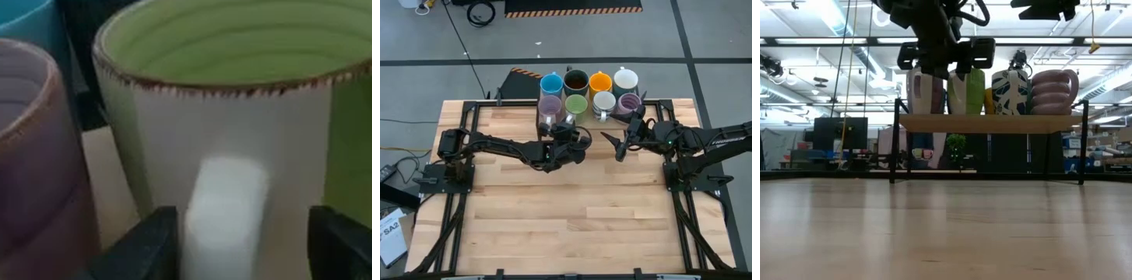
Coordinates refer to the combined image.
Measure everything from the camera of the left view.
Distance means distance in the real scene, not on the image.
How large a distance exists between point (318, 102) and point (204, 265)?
1.75 inches

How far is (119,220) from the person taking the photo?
23.4 centimetres

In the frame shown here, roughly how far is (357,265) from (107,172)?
0.199m

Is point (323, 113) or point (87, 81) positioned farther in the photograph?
point (87, 81)

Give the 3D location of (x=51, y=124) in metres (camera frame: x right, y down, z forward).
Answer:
(-0.029, -0.003, 0.110)

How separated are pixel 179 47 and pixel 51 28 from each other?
0.198 ft

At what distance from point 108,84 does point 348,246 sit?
7.5cm

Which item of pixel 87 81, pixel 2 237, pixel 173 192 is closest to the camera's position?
pixel 2 237

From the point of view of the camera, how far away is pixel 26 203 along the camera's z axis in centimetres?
10.4

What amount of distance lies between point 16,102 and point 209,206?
0.074 metres

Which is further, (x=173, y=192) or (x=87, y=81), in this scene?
(x=87, y=81)

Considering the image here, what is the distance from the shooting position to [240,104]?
112mm

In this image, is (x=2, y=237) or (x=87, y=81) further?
(x=87, y=81)

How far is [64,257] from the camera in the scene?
0.386ft

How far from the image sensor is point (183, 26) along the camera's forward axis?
16.9cm

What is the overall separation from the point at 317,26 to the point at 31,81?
3.65 inches

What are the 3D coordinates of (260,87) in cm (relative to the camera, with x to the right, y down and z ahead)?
(1.7, -1.2, 11.1)

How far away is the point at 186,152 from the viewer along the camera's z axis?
12.4 cm

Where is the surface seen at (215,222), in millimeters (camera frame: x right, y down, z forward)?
(6, 17, 107)

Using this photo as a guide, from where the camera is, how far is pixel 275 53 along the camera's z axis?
0.173 m

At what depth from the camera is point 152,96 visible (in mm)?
120

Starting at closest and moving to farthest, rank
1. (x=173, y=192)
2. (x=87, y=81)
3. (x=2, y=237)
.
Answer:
(x=2, y=237)
(x=173, y=192)
(x=87, y=81)

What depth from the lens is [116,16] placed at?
0.499 ft
